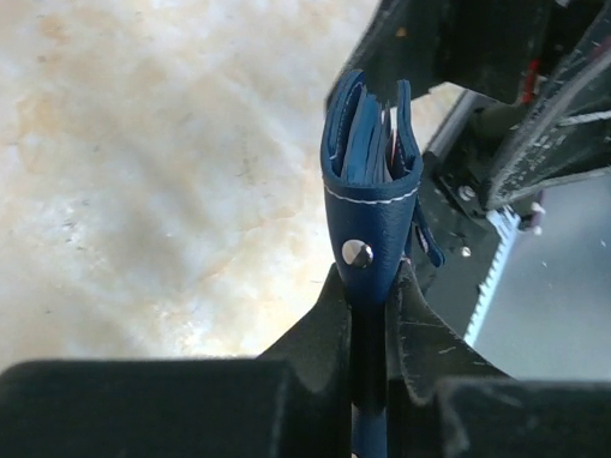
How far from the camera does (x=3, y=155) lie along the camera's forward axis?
24.5cm

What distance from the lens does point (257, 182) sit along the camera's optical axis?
32.5cm

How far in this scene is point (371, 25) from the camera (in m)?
0.197

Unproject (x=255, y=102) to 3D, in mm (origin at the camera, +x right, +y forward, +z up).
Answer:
(-31, 337, 81)

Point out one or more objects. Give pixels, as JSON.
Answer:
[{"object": "card holder", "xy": [371, 176]}]

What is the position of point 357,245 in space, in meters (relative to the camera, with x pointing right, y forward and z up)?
(0.010, 0.103, -0.003)

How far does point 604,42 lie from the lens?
0.145 meters

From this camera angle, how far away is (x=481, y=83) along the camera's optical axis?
225 mm

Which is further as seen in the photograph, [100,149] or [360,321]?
[100,149]

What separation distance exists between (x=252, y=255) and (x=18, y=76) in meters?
0.145

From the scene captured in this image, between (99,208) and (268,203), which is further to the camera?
(268,203)

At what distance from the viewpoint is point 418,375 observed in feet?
0.237

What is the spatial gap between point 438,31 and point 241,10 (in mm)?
175

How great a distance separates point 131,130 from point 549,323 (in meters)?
0.419

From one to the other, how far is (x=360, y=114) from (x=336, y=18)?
0.309 metres

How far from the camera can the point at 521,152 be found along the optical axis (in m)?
0.149

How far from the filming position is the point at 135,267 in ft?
0.883

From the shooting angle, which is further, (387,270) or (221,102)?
(221,102)
